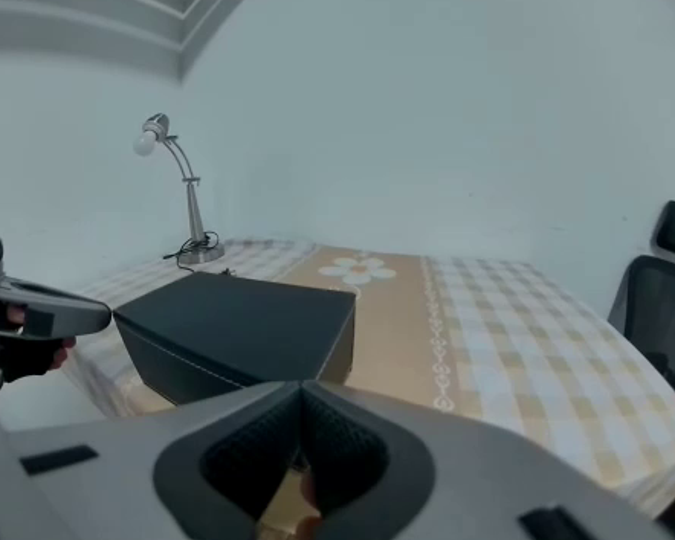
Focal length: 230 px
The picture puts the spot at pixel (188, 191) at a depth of 22.3 in.
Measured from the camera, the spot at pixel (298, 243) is 28.4 in away.
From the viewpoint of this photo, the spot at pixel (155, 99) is 22.3 in away.
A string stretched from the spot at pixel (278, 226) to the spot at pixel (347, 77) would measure 20.2 in.
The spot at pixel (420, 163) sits 23.1 in from the camera.
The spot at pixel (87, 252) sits 17.4 in from the camera.
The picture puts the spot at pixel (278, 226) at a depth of 29.7 in.
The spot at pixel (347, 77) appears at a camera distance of 21.5 in.
